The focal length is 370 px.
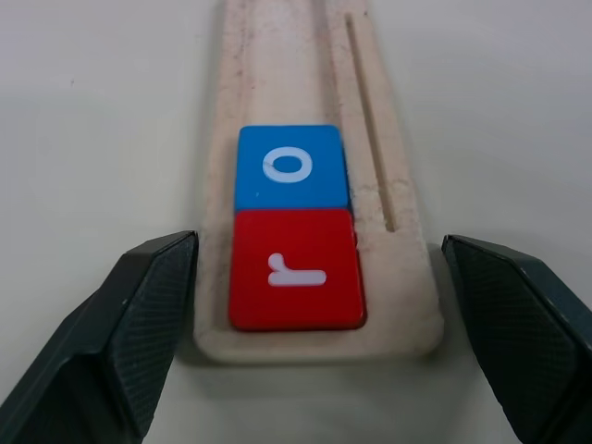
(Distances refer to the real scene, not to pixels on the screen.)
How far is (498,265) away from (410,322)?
23mm

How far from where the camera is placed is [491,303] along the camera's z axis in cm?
7.7

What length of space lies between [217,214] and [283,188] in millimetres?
20

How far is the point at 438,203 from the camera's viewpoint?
0.112 meters

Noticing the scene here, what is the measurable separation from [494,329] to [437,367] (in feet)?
0.064

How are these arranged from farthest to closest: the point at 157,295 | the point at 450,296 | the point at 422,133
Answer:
the point at 422,133, the point at 450,296, the point at 157,295

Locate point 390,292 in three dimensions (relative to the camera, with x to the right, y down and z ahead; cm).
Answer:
(2.3, 1.6, 8.7)

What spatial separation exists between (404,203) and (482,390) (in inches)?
1.96

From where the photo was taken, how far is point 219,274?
3.54 inches

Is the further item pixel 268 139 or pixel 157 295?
pixel 268 139

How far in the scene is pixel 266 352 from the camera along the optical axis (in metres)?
0.080

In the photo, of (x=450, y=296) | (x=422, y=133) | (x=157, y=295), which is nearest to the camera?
(x=157, y=295)

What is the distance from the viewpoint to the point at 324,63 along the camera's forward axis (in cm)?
13.0

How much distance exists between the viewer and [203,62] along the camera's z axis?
0.457 ft

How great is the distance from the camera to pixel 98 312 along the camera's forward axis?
0.062 metres

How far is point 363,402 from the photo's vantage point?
85mm

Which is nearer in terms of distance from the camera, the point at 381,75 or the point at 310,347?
the point at 310,347

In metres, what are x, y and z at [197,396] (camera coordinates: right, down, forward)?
(-0.023, 0.041, 0.086)

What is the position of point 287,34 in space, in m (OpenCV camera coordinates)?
(-0.003, -0.074, 0.139)

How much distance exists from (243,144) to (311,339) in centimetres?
5.5

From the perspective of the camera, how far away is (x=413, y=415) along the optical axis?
0.083 m

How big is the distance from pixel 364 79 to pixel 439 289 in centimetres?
7.4

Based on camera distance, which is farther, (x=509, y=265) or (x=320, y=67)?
(x=320, y=67)
